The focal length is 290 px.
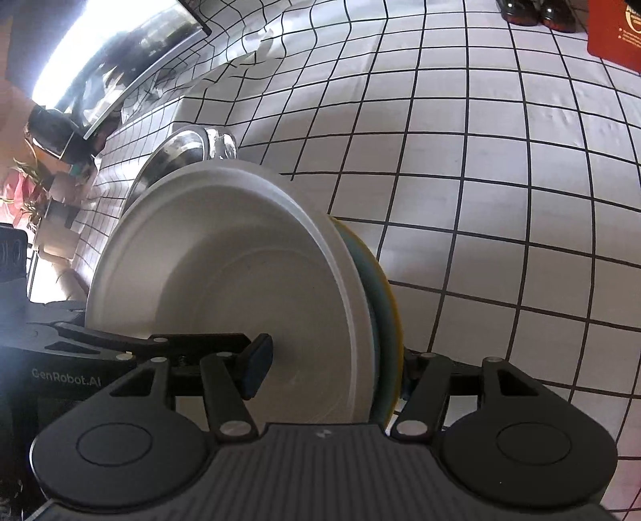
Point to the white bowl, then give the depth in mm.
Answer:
(240, 289), 140 mm

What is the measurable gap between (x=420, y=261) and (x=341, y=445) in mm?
149

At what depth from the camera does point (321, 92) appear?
0.886 feet

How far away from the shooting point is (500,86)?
17.6 cm

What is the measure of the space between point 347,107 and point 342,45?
12.1 centimetres

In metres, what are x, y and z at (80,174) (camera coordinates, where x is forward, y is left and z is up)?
(0.778, 0.874, 0.340)

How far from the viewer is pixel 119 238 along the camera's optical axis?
4.46 inches

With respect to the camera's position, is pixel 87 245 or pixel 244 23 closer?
pixel 244 23

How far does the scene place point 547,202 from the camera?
14.5cm

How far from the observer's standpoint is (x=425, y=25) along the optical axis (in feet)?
0.755

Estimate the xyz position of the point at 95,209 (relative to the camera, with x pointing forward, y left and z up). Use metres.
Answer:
(0.582, 0.568, 0.149)

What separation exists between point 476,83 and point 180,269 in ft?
0.838

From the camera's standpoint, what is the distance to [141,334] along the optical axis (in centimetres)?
12.8

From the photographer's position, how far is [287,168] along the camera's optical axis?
0.262 meters

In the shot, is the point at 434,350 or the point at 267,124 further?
the point at 267,124

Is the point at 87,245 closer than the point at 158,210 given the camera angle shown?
No

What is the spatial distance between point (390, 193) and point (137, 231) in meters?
0.163

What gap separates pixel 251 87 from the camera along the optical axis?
33.6 cm
